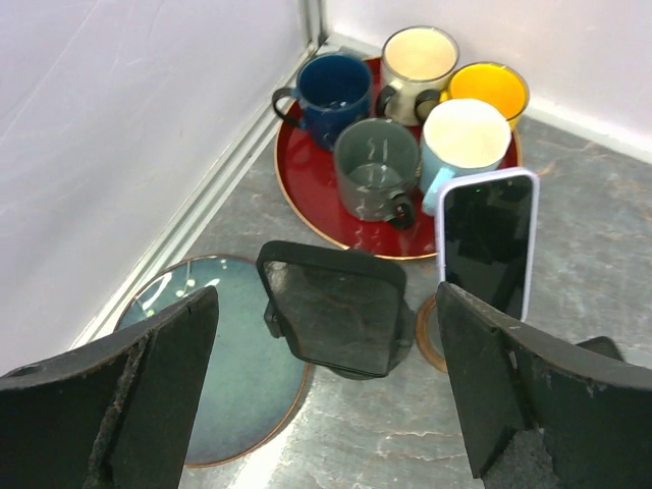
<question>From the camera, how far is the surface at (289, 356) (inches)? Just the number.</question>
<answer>16.2</answer>
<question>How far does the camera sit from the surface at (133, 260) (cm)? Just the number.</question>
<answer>50.9</answer>
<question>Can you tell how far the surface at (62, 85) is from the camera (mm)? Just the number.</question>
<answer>336</answer>
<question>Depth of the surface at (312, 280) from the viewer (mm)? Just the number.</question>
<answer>197</answer>
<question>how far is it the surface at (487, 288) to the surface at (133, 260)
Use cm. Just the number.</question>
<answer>42.3</answer>
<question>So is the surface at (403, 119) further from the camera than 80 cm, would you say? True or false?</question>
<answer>false</answer>
